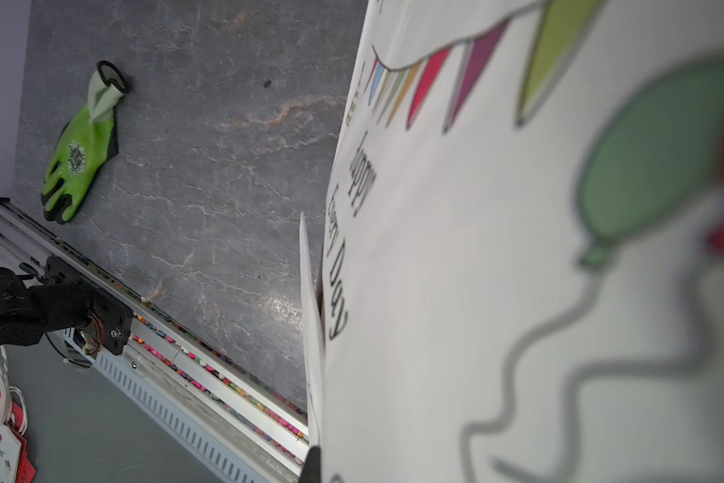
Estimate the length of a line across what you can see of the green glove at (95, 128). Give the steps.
True size ≈ 23.6 cm
Edge pixels: (48, 219), (123, 77)
Apparent size = √((123 - 48)² + (219 - 77)²) = 161 px
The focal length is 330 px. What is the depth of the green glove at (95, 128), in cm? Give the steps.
Depth = focal length × true size / apparent size = 330 × 23.6 / 161 = 48.4 cm
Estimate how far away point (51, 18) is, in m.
0.484
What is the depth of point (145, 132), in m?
0.425
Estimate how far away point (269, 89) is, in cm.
34.8
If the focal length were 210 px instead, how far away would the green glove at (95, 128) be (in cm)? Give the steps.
Depth = focal length × true size / apparent size = 210 × 23.6 / 161 = 30.8 cm
